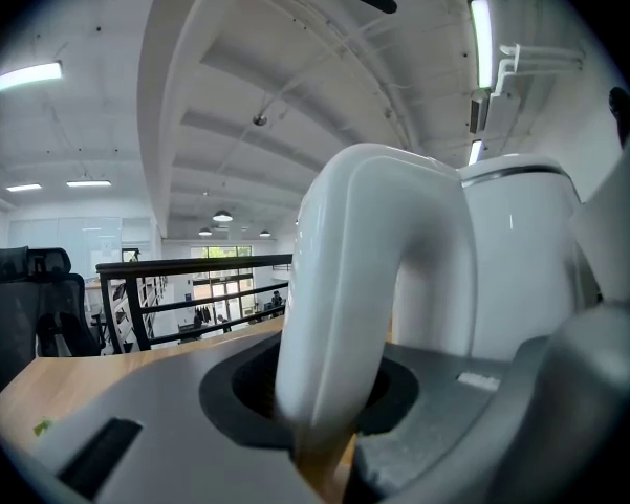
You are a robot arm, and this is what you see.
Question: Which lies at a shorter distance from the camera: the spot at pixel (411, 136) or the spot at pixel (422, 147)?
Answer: In this photo, of the spot at pixel (411, 136) and the spot at pixel (422, 147), the one closer to the camera is the spot at pixel (411, 136).

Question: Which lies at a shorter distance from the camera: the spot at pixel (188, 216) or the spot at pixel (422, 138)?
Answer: In this photo, of the spot at pixel (188, 216) and the spot at pixel (422, 138), the one closer to the camera is the spot at pixel (422, 138).

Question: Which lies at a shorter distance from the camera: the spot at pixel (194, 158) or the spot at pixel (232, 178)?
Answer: In this photo, of the spot at pixel (194, 158) and the spot at pixel (232, 178), the one closer to the camera is the spot at pixel (194, 158).

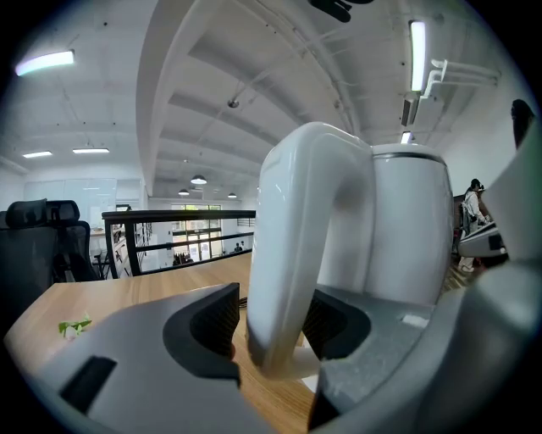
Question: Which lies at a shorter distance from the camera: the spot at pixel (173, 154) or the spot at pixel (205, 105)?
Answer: In this photo, of the spot at pixel (173, 154) and the spot at pixel (205, 105), the one closer to the camera is the spot at pixel (205, 105).

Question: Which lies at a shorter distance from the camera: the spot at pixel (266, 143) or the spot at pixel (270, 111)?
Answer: In this photo, of the spot at pixel (266, 143) and the spot at pixel (270, 111), the one closer to the camera is the spot at pixel (270, 111).

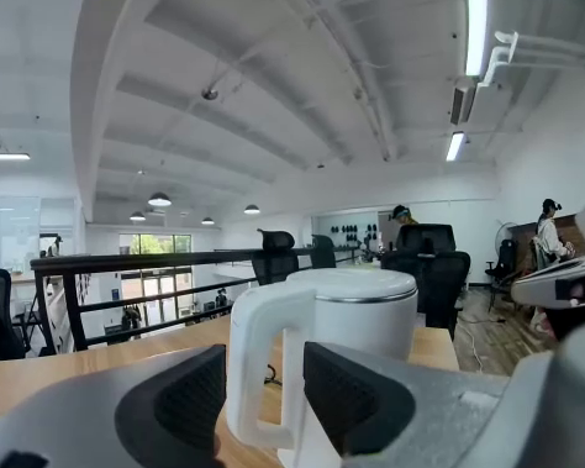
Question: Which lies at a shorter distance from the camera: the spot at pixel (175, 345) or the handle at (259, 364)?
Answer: In this photo, of the spot at pixel (175, 345) and the handle at (259, 364), the one closer to the camera is the handle at (259, 364).

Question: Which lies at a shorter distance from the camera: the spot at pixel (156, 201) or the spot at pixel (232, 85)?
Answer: In this photo, of the spot at pixel (156, 201) and the spot at pixel (232, 85), the one closer to the camera is the spot at pixel (232, 85).

